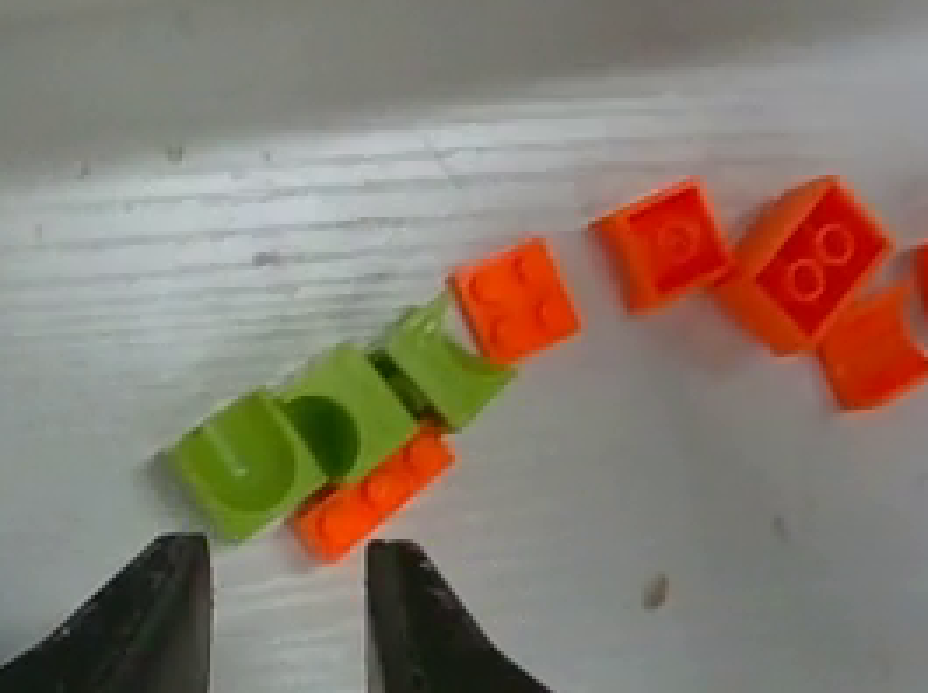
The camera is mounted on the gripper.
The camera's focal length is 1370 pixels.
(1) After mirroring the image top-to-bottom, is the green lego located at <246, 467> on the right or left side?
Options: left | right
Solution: left
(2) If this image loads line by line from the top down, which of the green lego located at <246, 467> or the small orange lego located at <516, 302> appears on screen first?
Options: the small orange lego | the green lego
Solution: the small orange lego
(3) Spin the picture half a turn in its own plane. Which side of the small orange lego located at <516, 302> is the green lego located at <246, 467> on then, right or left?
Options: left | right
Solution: right
